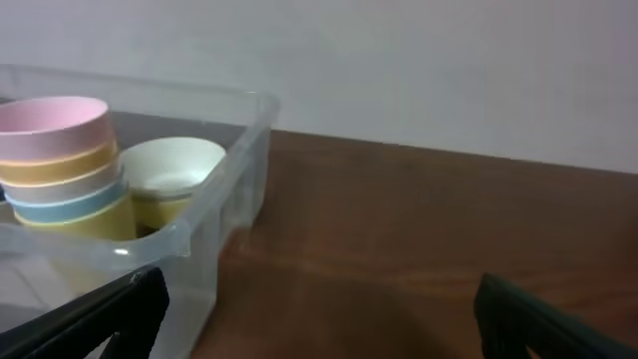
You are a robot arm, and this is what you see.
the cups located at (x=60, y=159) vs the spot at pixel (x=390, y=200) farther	the spot at pixel (x=390, y=200)
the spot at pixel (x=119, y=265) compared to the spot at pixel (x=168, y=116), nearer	the spot at pixel (x=119, y=265)
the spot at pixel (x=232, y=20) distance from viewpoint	52.2 cm
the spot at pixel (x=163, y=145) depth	38.2 cm
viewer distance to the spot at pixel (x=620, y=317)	30.4 cm
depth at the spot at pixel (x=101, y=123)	22.0 cm
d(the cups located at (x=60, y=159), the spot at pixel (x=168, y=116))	20.1 cm
